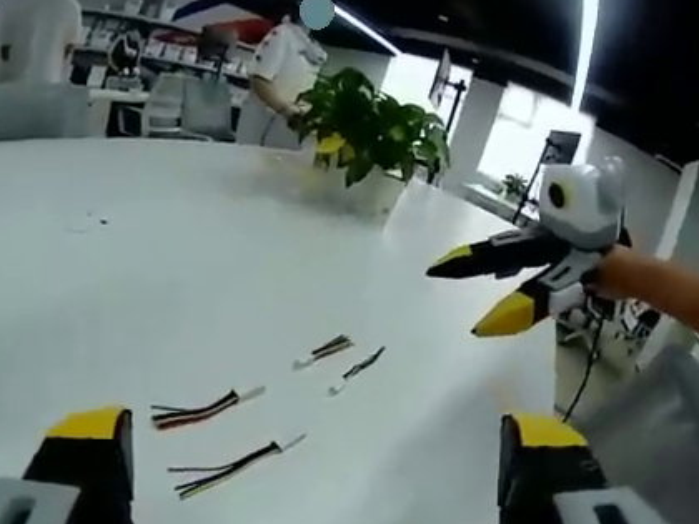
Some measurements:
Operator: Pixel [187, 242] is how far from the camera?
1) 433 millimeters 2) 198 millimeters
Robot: 1) 433 millimeters
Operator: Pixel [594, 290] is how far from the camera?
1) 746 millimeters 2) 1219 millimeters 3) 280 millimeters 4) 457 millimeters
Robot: 3) 280 millimeters
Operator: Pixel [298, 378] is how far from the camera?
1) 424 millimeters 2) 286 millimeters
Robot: 2) 286 millimeters
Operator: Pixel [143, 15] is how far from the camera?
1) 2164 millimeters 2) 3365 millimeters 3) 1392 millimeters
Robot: 2) 3365 millimeters
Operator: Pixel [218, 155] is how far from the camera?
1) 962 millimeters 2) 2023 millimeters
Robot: 1) 962 millimeters
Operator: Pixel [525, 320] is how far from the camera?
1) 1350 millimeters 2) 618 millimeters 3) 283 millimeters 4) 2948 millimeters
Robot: 3) 283 millimeters
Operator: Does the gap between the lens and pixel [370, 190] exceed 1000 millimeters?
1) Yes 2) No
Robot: 2) No
